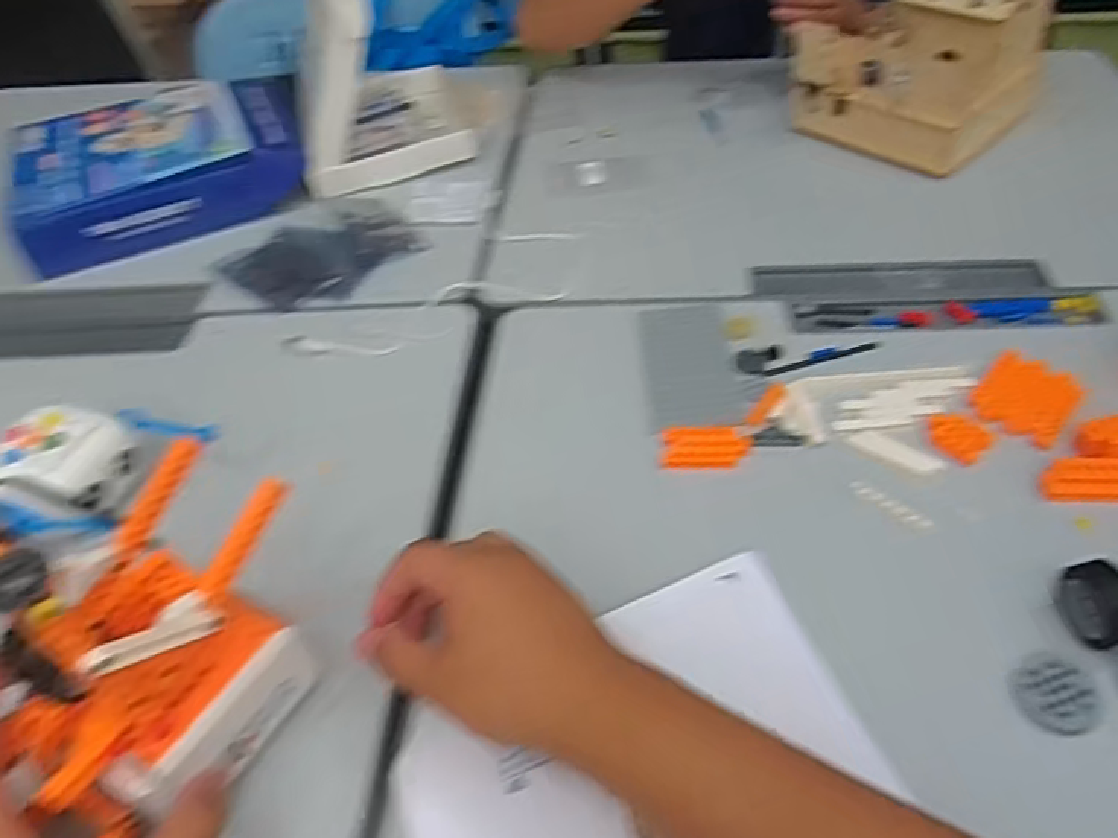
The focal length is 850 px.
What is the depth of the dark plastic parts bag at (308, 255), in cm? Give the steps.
Edges: (247, 298), (392, 208)
Real size ≈ 14.8 cm
Size in the image = sqrt((392 - 247)^2 + (298 - 208)^2) = 171 px
Depth = focal length * real size / size in the image = 850 * 14.8 / 171 = 73.6 cm
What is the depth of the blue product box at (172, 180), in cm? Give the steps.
Edges: (5, 212), (300, 137)
Real size ≈ 29.5 cm
Size in the image = sqrt((300 - 5)^2 + (212 - 137)^2) = 304 px
Depth = focal length * real size / size in the image = 850 * 29.5 / 304 = 82.5 cm
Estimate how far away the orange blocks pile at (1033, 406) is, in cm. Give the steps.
Edges: (978, 379), (1072, 418)
Real size ≈ 6.9 cm
Size in the image = sqrt((1072 - 978)^2 + (418 - 379)^2) = 102 px
Depth = focal length * real size / size in the image = 850 * 6.9 / 102 = 57.5 cm
